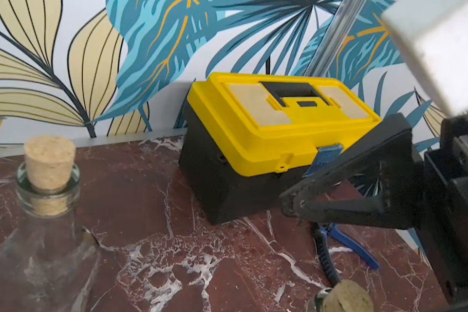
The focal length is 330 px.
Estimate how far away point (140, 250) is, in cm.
45.4
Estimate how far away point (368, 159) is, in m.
0.173
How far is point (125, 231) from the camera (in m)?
0.467
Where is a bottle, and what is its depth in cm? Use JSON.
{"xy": [44, 267], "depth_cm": 19.2}
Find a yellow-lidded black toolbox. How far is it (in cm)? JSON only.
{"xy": [268, 125], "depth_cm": 45.4}
